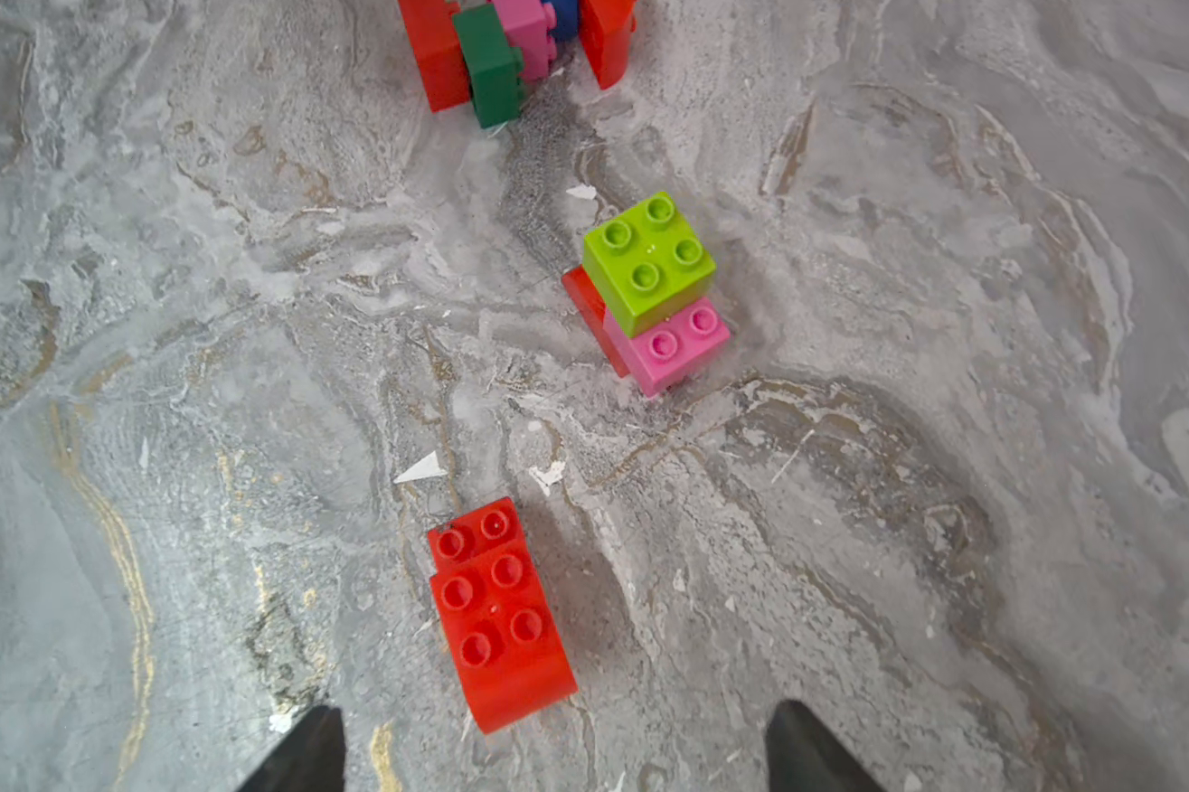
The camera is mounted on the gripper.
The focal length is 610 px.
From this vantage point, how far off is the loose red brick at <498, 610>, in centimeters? 18.6
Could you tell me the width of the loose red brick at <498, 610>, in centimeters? 3.2
